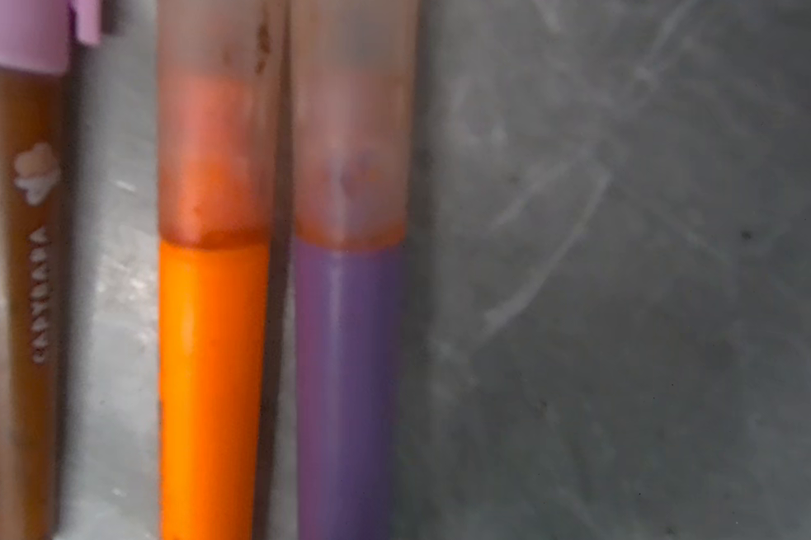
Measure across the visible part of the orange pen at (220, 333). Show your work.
Real size ≈ 1.4 cm
Edge pixels: (160, 333), (264, 333)
Size in the image = 264 − 160 = 104 px
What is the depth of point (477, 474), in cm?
9.4
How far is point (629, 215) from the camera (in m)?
0.079
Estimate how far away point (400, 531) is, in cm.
9.9
